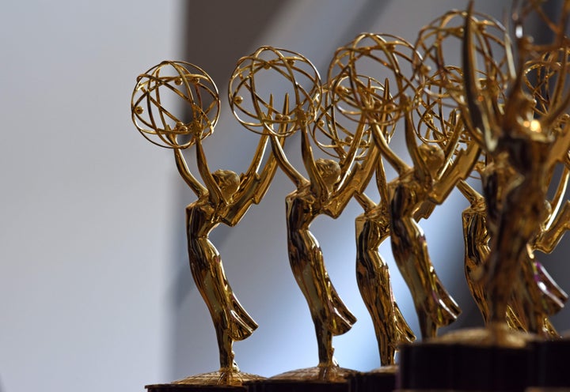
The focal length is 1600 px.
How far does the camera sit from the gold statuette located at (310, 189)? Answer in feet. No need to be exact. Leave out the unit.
5

